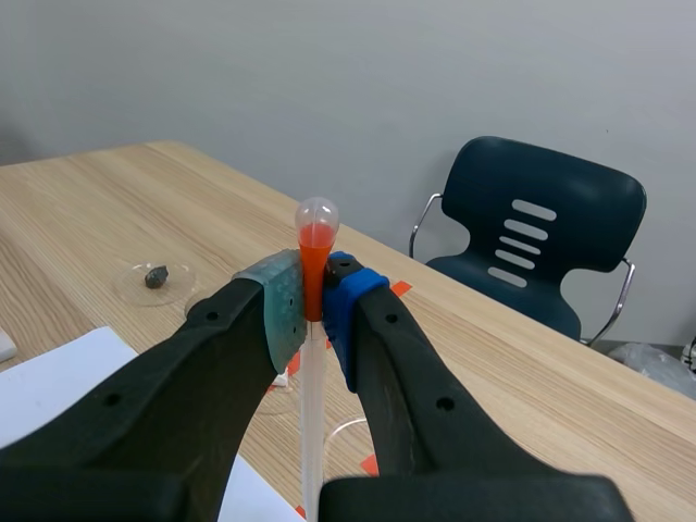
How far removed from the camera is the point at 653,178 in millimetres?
1167

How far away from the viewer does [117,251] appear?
562mm

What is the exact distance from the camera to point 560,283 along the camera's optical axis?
1156 mm

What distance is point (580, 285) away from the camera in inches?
50.20

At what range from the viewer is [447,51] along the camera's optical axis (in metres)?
1.024

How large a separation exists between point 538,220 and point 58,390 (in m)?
1.014

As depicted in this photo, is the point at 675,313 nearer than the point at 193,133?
No

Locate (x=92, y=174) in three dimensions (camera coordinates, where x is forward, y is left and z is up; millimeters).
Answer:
(743, 462, 149)

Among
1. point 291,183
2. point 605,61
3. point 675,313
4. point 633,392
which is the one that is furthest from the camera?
point 675,313

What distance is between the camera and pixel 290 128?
45.36 inches

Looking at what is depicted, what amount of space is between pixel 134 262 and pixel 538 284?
0.988 m

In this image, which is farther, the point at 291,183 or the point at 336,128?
the point at 291,183

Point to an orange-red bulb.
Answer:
(313,240)

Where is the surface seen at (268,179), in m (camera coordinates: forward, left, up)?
(1.247, 0.253, 0.230)

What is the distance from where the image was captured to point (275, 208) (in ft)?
2.395

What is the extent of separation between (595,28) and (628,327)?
1066mm

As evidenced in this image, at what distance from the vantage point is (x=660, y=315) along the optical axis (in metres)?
1.512

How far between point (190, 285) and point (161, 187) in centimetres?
29.4
